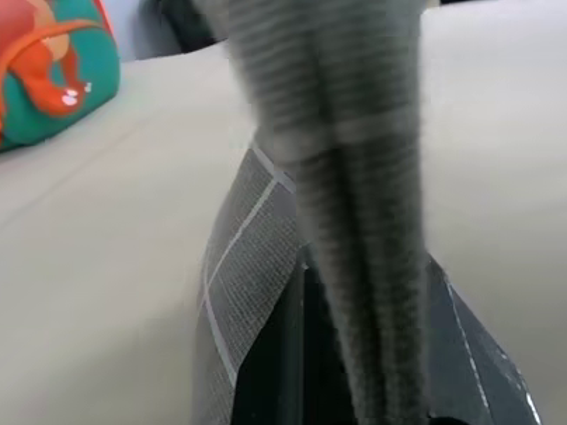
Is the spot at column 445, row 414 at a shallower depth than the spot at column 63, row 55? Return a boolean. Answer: True
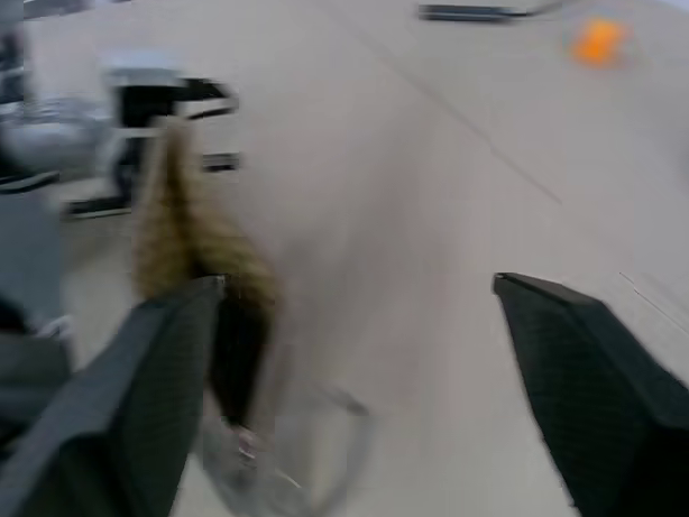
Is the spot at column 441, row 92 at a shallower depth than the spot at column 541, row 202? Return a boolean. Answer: False
